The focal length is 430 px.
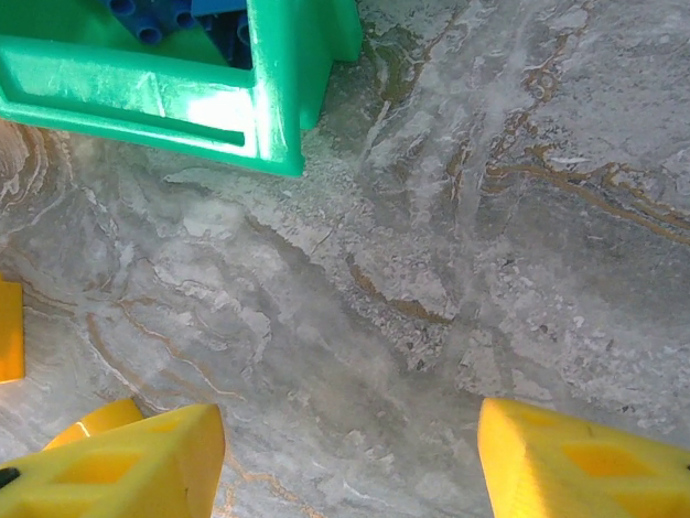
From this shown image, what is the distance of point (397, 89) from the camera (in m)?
0.153

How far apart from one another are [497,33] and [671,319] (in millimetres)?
107

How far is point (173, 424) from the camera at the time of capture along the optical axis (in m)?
0.079

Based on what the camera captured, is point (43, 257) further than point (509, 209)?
Yes

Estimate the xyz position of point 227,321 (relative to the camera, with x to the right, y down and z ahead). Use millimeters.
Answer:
(-42, 22, 152)

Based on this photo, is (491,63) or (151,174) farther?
(151,174)

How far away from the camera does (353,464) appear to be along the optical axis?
13.5 centimetres

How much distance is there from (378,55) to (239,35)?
5.0 centimetres

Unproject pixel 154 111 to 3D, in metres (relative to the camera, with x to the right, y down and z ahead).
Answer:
(-0.058, -0.045, 0.132)

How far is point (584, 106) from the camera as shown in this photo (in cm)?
13.8

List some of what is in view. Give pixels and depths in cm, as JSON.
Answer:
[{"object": "green bin", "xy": [126, 87], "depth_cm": 13.1}, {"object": "yellow bricks", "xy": [4, 331], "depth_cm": 16.4}]

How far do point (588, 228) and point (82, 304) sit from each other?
0.600 feet

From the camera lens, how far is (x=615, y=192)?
13.1 cm

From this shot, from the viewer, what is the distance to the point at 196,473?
3.12 inches

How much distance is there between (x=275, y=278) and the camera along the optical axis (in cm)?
15.1

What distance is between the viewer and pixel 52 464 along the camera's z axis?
6.6 centimetres

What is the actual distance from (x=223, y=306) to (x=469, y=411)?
0.089 metres
